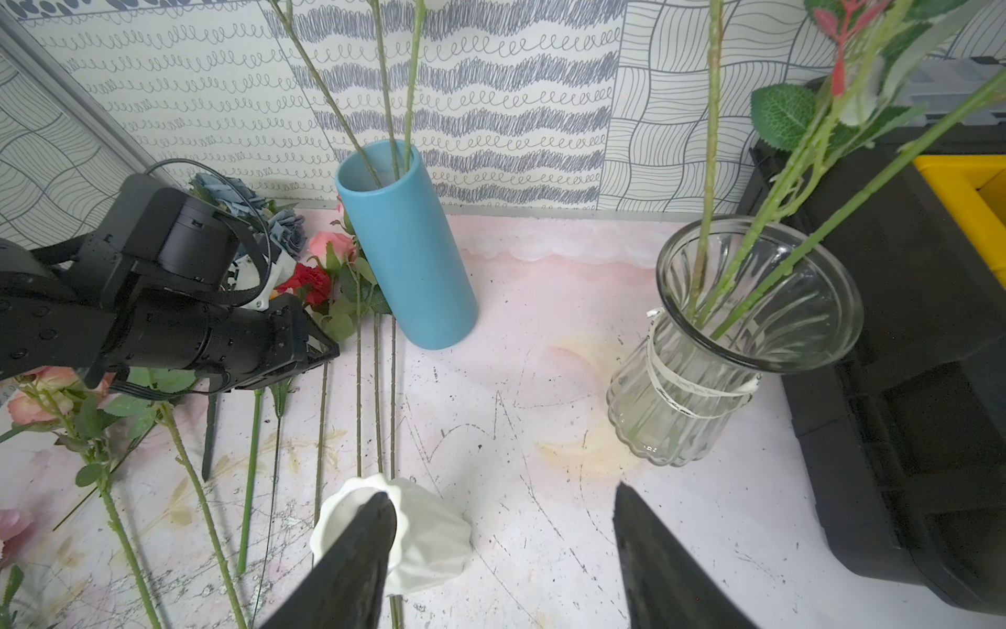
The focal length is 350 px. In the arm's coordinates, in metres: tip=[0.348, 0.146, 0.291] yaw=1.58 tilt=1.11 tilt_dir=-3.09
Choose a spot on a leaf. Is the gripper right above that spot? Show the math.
Leaf: pixel (780, 103)
Where the gripper would land: (531, 567)
Gap right in the image ≈ 0.158 m
Gap up in the image ≈ 0.188 m
Image right, in the arm's axes = (cos(yaw), sin(yaw)) = (cos(1.58), sin(1.58)) = (-0.009, 1.000)
Image up, in the arm's axes = (-sin(yaw), cos(yaw)) = (-1.000, -0.009)
Move = gap right × image right + gap up × image up = 0.158 × (-0.009, 1.000) + 0.188 × (-1.000, -0.009) = (-0.189, 0.156) m
Goal = tip + move = (0.348, 0.146) + (-0.189, 0.156) = (0.159, 0.302) m
Distance to move = √((-0.189)² + 0.156²) = 0.245 m
Lined up (within 0.02 m)? 0.245 ≥ 0.02, so no
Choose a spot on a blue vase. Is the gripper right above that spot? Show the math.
Blue vase: pixel (396, 215)
Where the gripper would land: (531, 567)
Gap right in the image ≈ -0.091 m
Gap up in the image ≈ 0.208 m
Image right, in the arm's axes = (cos(yaw), sin(yaw)) = (cos(1.58), sin(1.58)) = (-0.009, 1.000)
Image up, in the arm's axes = (-sin(yaw), cos(yaw)) = (-1.000, -0.009)
Move = gap right × image right + gap up × image up = -0.091 × (-0.009, 1.000) + 0.208 × (-1.000, -0.009) = (-0.207, -0.093) m
Goal = tip + move = (0.348, 0.146) + (-0.207, -0.093) = (0.141, 0.053) m
Distance to move = √((-0.207)² + (-0.093)²) = 0.227 m
Lined up (within 0.02 m)? 0.227 ≥ 0.02, so no
